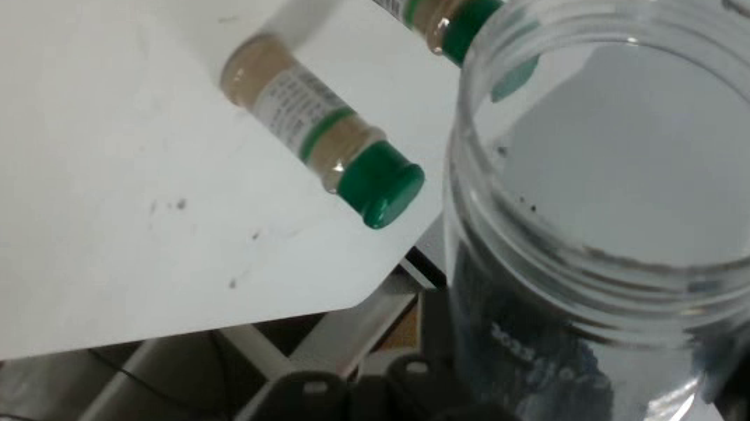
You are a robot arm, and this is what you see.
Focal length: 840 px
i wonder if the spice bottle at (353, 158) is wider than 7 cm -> No
